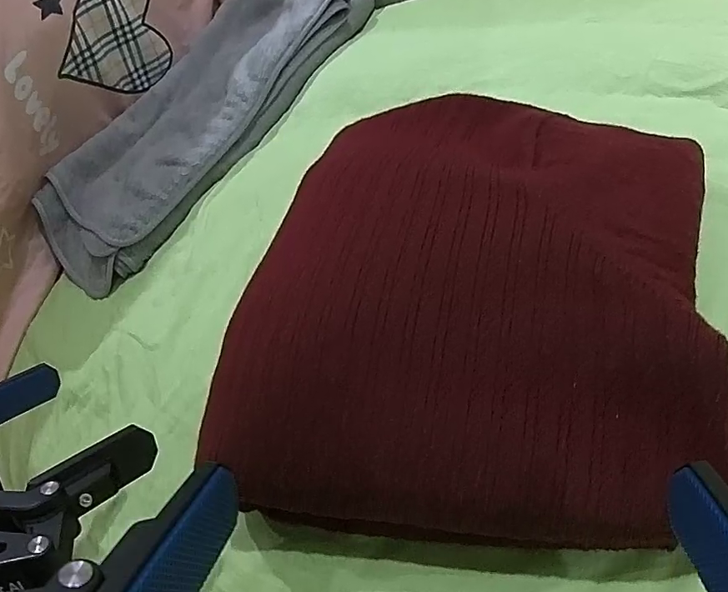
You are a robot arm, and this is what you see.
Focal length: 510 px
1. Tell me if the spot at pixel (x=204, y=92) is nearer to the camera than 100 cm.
Yes.
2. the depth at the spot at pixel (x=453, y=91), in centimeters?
43.0 cm.
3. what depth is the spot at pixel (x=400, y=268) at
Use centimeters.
22.6 cm.
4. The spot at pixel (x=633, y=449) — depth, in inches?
5.9 in.
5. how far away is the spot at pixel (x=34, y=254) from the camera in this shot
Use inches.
23.1 in.
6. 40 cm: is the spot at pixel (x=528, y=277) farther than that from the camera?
No.
